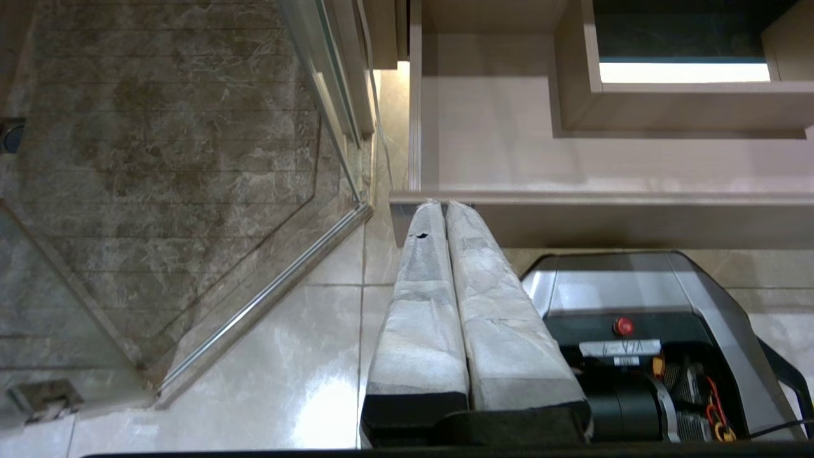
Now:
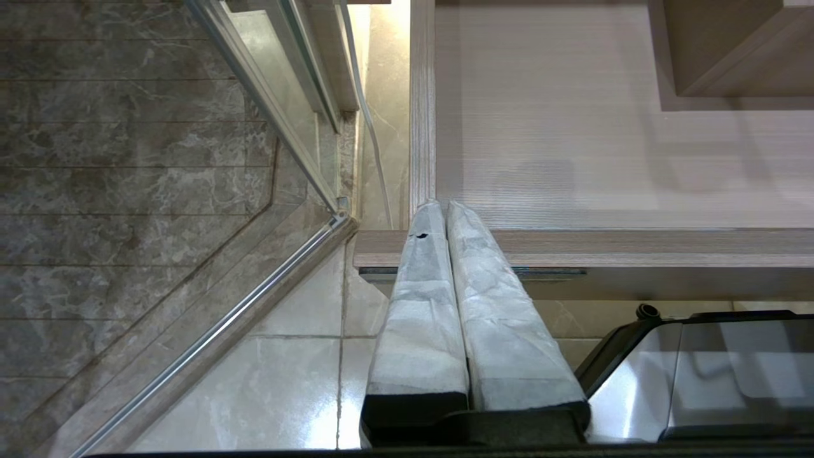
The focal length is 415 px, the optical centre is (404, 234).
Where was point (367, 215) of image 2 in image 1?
[379, 205]
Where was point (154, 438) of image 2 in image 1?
[238, 350]
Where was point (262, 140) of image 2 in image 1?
[307, 153]
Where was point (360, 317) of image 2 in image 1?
[375, 272]
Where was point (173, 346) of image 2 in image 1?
[252, 288]
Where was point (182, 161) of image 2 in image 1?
[252, 167]
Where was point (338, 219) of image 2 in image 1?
[361, 205]
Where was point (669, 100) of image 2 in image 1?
[558, 131]
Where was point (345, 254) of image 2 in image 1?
[364, 230]
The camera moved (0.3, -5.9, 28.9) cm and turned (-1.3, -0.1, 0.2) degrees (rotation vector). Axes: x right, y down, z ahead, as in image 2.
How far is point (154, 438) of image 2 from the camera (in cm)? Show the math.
In image 1: (238, 350)
Lens distortion: small
Without the rotation = (238, 350) rotated by (1.3, 0.1, -0.2) degrees = (240, 340)
Disparity in y = 340 − 438 = -98 px
Pixels from centre = 340 − 234 = 106 px
Depth = (focal length × move down − pixels from centre × move ahead) ÷ disparity = (415 × (-5.9) − 106 × 28.9) ÷ (-98) = (-2448.5 − 3063.4) ÷ (-98) = -5511.9 ÷ (-98) = 56.2 cm
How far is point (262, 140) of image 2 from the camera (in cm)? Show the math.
In image 1: (307, 153)
Lens distortion: small
Without the rotation = (307, 153) rotated by (1.3, 0.1, -0.2) degrees = (307, 144)
Disparity in x = 307 − 262 = 45 px
Pixels from centre = 307 − 404 = -97 px
Depth = (focal length × move right − pixels from centre × move ahead) ÷ disparity = (415 × 0.3 − (-97) × 28.9) ÷ 45 = (124.5 − (-2803.3)) ÷ 45 = 2927.8 ÷ 45 = 65.1 cm
